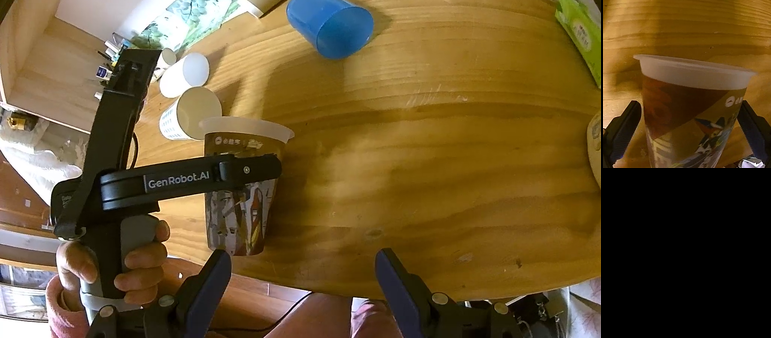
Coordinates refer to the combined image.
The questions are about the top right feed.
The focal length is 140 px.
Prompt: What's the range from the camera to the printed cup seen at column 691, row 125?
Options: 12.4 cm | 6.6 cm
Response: 6.6 cm

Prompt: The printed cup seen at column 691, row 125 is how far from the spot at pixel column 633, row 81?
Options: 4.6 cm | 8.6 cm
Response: 8.6 cm

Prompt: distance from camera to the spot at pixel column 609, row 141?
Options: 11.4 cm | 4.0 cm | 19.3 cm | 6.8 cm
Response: 6.8 cm

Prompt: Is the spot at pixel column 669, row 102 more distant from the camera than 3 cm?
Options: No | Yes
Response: Yes

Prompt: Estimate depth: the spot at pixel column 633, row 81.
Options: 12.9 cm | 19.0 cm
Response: 12.9 cm

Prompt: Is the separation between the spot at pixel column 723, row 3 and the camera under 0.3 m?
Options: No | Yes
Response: Yes

